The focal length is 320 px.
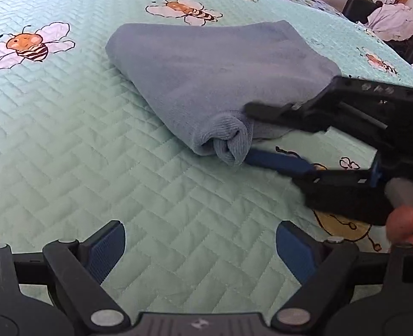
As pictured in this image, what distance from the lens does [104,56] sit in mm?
348

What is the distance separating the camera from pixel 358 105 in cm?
17.0

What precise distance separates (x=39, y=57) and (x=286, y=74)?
277mm

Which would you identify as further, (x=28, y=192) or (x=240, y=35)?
(x=240, y=35)

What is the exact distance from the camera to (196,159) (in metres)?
0.262

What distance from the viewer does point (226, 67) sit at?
300 millimetres

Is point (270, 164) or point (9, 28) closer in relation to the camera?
point (270, 164)

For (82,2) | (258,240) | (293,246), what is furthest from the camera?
(82,2)

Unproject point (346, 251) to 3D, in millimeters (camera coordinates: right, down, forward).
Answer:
(44, 27, 90)

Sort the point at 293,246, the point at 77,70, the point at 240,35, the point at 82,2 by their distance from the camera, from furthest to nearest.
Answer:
the point at 82,2
the point at 240,35
the point at 77,70
the point at 293,246

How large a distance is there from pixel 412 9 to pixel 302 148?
2413 mm

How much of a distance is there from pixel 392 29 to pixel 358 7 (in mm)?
276

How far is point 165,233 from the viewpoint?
0.201m

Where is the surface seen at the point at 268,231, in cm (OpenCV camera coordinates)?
(4.5, 4.7, 22.7)

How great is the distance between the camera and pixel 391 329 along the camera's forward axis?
5.2 centimetres

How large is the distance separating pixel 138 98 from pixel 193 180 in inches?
4.42

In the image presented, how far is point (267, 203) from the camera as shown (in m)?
0.247

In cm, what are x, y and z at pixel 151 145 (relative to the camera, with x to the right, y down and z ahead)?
(-4.5, -1.9, 25.9)

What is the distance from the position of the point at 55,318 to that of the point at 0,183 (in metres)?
0.170

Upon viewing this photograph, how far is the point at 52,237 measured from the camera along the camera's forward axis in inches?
6.79

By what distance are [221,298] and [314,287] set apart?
118 millimetres

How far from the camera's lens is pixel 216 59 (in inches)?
12.20

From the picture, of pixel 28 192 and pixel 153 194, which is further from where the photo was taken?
pixel 153 194
